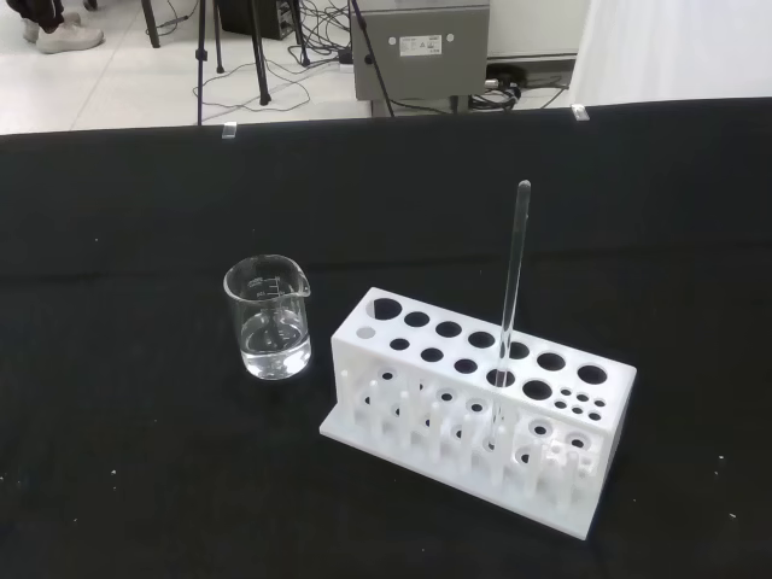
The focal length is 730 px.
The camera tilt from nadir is 50 deg.
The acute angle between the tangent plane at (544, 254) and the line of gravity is 90 deg.
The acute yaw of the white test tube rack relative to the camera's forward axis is 60 deg.
